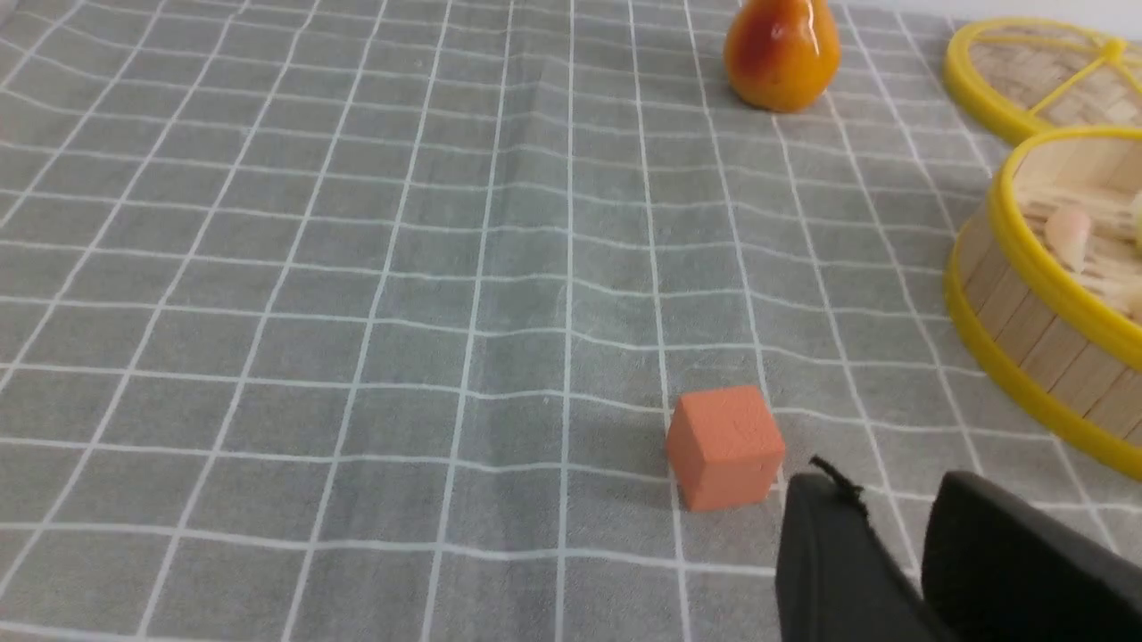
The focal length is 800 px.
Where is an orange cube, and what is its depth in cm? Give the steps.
Pixel: (725, 445)
Edge pixels: (716, 389), (734, 507)
Apparent size = √((734 − 716)² + (507 − 389)²) = 119 px
Physical size ≈ 5.0 cm
Distance = focal length × physical size ÷ apparent size = 800 × 5.0 ÷ 119 = 33.6 cm
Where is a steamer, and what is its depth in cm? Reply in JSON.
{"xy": [1045, 294], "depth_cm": 37.8}
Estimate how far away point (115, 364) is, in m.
0.36
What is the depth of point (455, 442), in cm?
34.8
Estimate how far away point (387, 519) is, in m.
0.32
